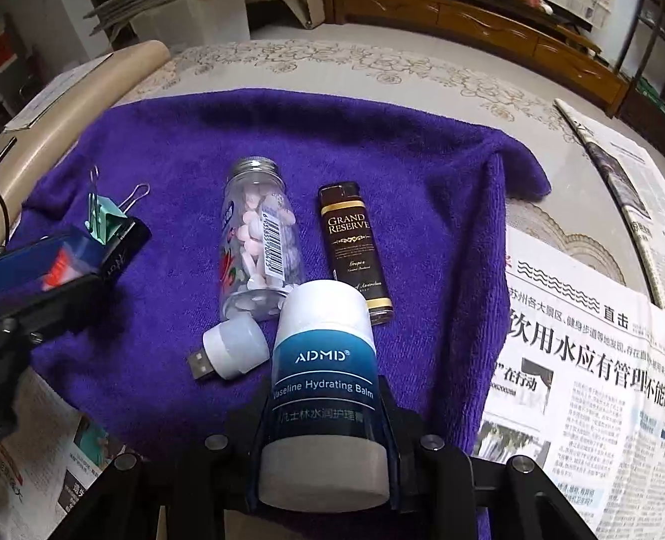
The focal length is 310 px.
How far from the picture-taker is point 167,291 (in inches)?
5.81

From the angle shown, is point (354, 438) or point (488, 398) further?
point (488, 398)

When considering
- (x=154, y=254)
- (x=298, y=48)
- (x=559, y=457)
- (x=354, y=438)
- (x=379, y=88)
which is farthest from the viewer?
(x=298, y=48)

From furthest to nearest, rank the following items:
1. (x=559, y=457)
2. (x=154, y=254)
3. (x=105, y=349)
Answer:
(x=154, y=254)
(x=105, y=349)
(x=559, y=457)

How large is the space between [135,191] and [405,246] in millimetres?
191

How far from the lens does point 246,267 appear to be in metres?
0.11

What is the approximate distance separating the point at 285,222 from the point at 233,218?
0.02 m

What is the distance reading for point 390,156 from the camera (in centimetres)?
18.0

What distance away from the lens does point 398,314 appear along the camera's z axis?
0.450 ft

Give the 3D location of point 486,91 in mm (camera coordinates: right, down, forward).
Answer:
(159, -190, 252)

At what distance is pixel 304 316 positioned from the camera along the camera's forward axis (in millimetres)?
101

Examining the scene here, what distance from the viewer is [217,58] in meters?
0.32

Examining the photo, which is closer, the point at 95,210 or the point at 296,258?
the point at 296,258

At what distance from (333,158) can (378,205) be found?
0.05 m

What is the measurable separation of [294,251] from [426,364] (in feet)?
0.25

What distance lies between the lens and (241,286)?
0.360 ft

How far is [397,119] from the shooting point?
0.545 feet

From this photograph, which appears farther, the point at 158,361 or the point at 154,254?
the point at 154,254

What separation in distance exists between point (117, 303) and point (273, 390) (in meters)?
0.12

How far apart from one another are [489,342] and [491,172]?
9.1 centimetres

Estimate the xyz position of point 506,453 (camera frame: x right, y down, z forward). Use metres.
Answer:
(0.082, 0.082, 0.107)

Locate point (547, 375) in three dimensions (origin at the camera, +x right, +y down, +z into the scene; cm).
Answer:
(11.1, 5.0, 12.3)

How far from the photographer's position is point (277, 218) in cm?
12.9
